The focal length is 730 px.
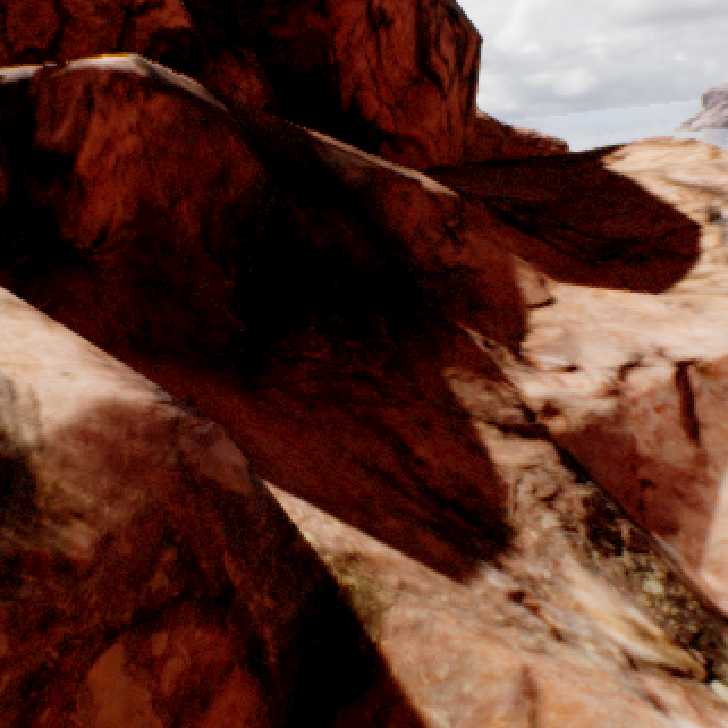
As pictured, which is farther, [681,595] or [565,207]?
[565,207]

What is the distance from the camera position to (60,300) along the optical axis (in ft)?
25.0

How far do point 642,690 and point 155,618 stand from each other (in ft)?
11.9

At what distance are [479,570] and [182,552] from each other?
3001mm

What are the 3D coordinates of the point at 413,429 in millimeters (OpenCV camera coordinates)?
(481, 722, 8268)

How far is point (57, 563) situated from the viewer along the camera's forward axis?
4047 millimetres

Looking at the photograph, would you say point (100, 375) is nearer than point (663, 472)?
Yes

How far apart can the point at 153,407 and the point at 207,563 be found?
1220 mm

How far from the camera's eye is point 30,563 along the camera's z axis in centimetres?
395

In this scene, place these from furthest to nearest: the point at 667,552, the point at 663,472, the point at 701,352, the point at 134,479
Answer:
the point at 701,352 → the point at 663,472 → the point at 667,552 → the point at 134,479

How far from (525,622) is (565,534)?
1.66m

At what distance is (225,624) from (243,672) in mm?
328

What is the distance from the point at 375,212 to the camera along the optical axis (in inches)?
433

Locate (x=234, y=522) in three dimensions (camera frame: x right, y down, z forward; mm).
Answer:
(-934, 1111, 5021)

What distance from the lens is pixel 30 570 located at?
3932 millimetres

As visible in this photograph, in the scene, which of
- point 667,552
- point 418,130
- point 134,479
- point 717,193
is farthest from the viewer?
point 418,130

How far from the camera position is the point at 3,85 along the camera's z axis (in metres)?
7.55

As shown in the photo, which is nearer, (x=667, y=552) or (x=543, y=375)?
(x=667, y=552)

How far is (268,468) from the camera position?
6715 mm

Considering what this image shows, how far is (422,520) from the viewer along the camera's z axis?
23.0 feet

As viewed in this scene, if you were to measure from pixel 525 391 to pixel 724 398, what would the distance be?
269cm

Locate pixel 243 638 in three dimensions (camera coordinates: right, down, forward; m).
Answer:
(-0.81, 1.79, 4.70)

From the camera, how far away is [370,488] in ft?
23.5
